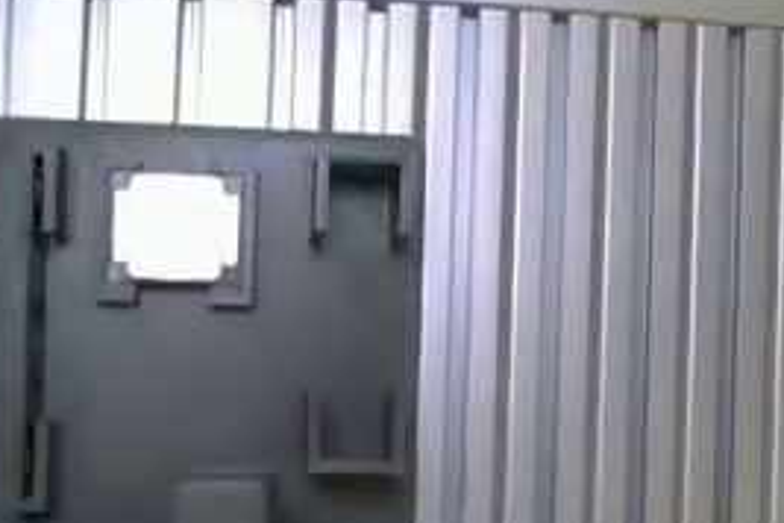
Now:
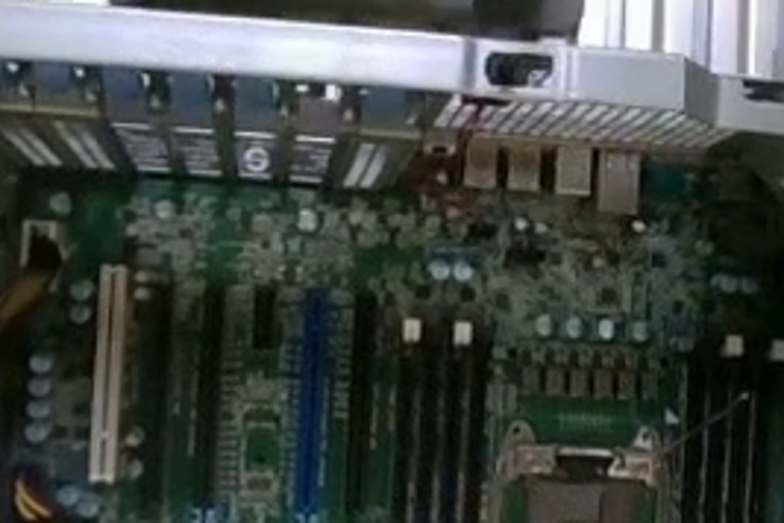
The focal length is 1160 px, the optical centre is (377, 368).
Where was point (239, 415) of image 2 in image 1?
out of view
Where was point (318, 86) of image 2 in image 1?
out of view
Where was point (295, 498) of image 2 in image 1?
out of view
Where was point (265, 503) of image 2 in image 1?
out of view
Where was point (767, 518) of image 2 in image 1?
out of view
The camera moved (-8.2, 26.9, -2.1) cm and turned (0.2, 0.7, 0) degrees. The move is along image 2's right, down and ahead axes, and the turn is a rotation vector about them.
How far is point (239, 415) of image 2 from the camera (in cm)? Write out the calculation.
Same point in image 1: out of view, so can't triangulate
Depth by eye ≈ 47.8 cm
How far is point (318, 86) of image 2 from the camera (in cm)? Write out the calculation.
Same point in image 1: out of view, so can't triangulate
Depth by eye ≈ 34.3 cm
